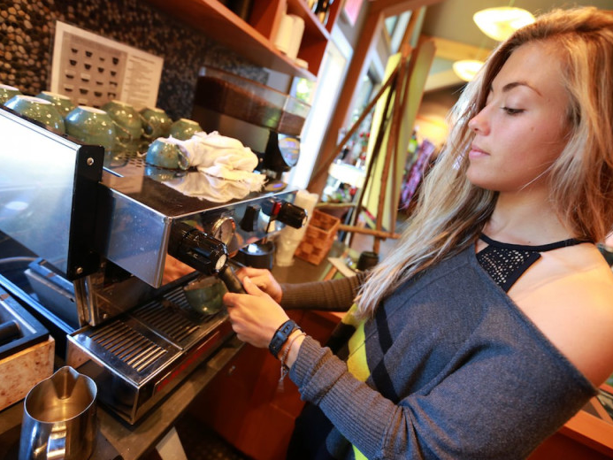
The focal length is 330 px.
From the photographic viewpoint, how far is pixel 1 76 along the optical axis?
729 millimetres

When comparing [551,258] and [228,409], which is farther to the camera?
[228,409]

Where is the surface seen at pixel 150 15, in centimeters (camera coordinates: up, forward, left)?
(68, 103, 49)

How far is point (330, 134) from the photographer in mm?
2616

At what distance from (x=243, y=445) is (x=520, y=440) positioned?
1.29 metres

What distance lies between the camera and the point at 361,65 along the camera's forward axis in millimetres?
2604

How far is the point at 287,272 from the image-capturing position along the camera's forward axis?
141 centimetres

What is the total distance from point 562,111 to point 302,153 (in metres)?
2.73

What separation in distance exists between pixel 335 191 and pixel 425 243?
2758 mm

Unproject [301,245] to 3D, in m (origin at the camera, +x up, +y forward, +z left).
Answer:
(-0.07, 1.57, 0.03)

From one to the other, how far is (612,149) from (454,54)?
6.47m

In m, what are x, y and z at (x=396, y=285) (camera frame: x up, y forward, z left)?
(-0.13, 0.77, -0.21)

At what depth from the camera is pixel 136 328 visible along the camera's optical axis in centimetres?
65

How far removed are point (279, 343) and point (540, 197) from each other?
545 mm

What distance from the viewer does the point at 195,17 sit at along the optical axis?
1.00 meters

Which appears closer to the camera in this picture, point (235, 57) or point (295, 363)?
point (295, 363)

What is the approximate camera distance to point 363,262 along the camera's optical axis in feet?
4.95

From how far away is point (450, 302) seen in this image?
614 mm

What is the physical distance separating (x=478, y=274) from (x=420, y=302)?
122mm

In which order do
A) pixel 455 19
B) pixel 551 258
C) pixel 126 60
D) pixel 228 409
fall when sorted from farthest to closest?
pixel 455 19 → pixel 228 409 → pixel 126 60 → pixel 551 258

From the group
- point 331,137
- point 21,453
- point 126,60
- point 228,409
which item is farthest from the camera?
point 331,137

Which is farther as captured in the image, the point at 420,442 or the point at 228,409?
the point at 228,409

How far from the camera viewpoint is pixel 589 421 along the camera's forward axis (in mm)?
974
